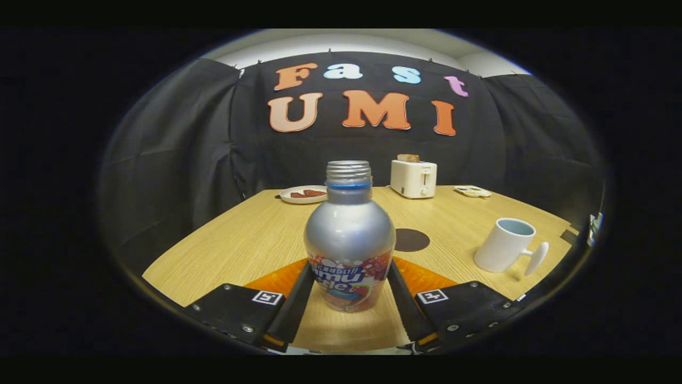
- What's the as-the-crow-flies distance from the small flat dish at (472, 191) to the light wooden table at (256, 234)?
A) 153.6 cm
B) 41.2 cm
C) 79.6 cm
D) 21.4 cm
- C) 79.6 cm
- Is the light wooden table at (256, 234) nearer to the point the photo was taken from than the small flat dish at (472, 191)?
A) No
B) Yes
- B) Yes
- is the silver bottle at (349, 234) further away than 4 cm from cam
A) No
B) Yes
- B) Yes
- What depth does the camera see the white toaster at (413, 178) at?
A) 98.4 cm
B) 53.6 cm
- B) 53.6 cm
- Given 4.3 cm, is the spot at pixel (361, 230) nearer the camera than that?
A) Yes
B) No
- B) No
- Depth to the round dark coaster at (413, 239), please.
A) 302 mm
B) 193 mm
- A) 302 mm
